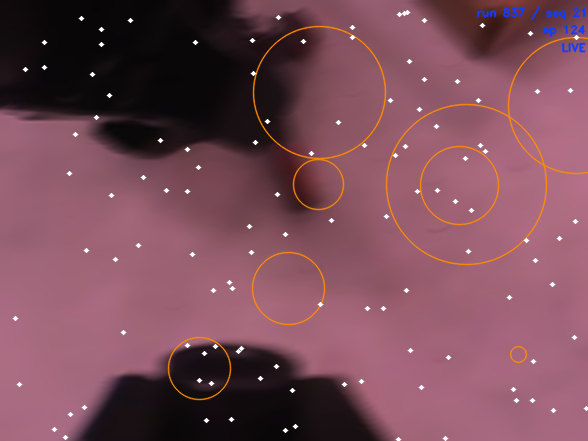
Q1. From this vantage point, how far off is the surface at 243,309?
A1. 33 centimetres.

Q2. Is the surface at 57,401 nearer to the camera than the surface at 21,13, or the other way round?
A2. The surface at 21,13.

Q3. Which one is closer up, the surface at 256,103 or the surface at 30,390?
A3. The surface at 256,103.

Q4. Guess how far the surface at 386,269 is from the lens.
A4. 33 centimetres.

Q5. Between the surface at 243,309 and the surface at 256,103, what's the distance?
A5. 9 centimetres.

